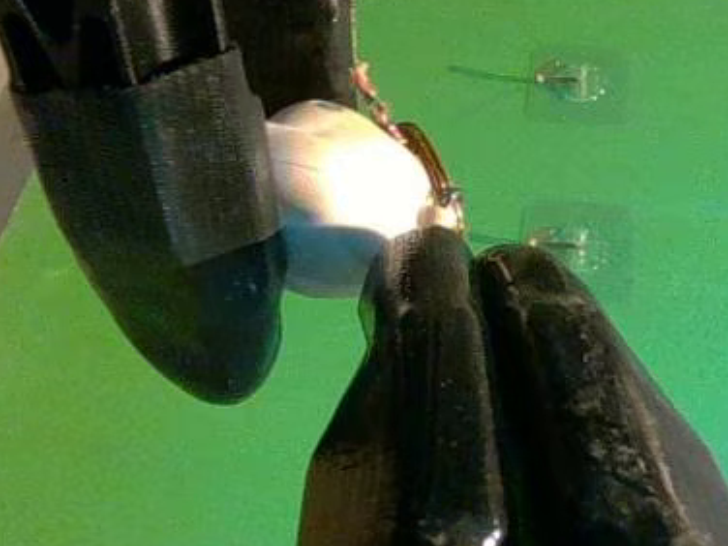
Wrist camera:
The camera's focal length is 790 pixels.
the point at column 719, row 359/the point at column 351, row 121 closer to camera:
the point at column 351, row 121
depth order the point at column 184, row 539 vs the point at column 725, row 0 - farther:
the point at column 725, row 0
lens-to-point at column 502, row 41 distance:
0.453 m
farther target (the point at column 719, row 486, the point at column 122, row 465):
the point at column 122, row 465
